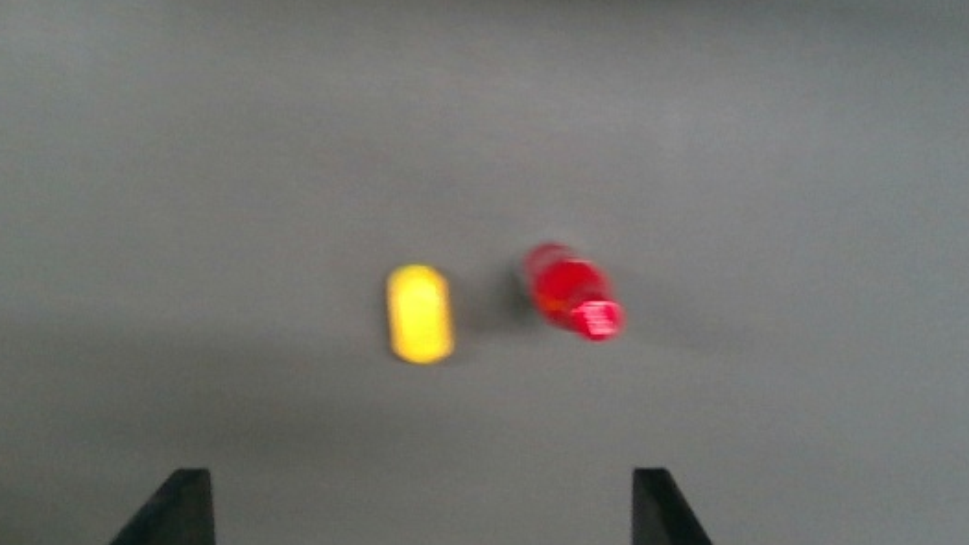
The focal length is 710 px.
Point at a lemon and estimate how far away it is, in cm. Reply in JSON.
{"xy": [419, 313], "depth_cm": 55.4}
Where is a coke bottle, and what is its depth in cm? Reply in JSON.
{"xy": [569, 290], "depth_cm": 45.8}
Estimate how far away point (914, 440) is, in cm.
63.5
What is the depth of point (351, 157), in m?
0.584
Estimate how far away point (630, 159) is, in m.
0.595
